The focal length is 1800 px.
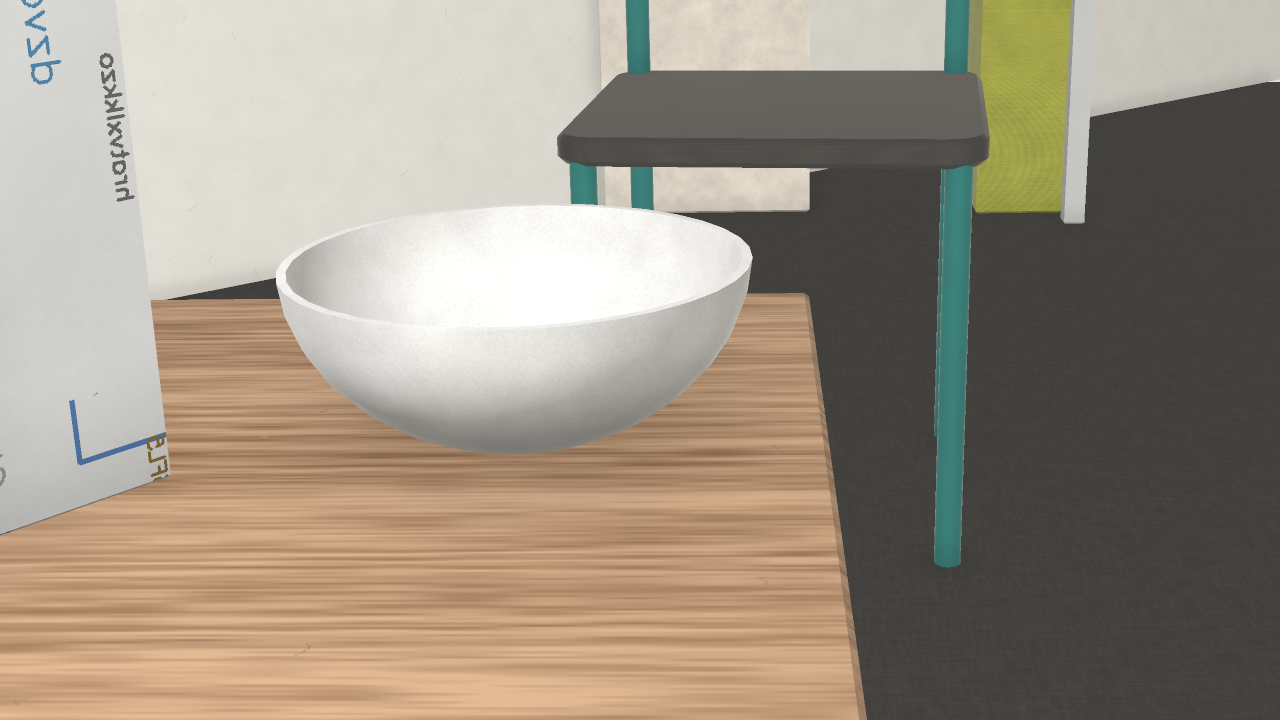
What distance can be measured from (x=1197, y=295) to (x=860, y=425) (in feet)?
2.629

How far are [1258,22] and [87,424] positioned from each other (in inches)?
174.41

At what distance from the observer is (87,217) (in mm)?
499

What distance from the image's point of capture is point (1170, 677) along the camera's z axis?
65.91 inches

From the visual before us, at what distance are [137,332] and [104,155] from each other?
0.053m

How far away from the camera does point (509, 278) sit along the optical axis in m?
0.628

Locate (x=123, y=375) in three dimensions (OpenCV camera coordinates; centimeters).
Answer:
(-14.8, 0.4, 51.8)

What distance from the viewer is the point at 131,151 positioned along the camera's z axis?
50.6cm

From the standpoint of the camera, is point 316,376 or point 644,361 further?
point 316,376

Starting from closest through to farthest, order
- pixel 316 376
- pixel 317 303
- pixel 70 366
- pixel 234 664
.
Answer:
pixel 234 664
pixel 70 366
pixel 317 303
pixel 316 376

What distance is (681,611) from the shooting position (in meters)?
0.444

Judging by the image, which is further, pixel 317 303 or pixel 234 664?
pixel 317 303

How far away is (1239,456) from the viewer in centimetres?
218.8

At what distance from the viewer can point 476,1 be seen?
3.170m

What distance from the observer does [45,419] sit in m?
0.502

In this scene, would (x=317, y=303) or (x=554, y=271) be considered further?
(x=554, y=271)

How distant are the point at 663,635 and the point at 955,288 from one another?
1425mm

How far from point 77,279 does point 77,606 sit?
9.7 cm

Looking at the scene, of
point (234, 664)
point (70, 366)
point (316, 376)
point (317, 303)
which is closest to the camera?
point (234, 664)

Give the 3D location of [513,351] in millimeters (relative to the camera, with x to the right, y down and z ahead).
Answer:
(-35, -2, 495)

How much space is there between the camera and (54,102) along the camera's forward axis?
485 mm

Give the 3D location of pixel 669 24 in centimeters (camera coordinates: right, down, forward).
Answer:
(5.4, -61.7, 331.5)

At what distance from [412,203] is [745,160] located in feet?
4.868
